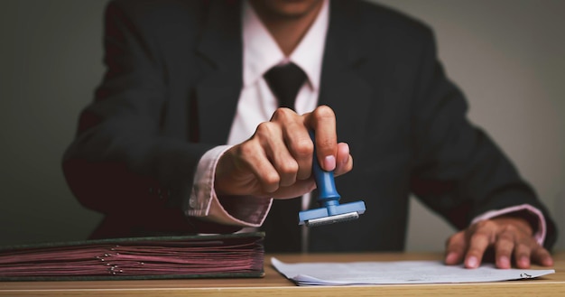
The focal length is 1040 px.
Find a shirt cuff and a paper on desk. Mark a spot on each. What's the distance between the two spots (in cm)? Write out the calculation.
Shirt cuff: at (214, 205), depth ≈ 102.5 cm
Paper on desk: at (398, 272), depth ≈ 98.5 cm
Gap in the image plane ≈ 18.7 cm
Depth gap = 102.5 - 98.5 = 4.0 cm
Straight-line distance = √(gap in the image plane² + depth gap²) = √(18.7² + 4.0²) = 19.1 cm
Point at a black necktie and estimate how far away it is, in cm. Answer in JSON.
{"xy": [291, 208], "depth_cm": 156.0}
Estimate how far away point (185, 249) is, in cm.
93.4
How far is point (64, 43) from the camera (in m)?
2.18
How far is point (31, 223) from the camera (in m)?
2.13
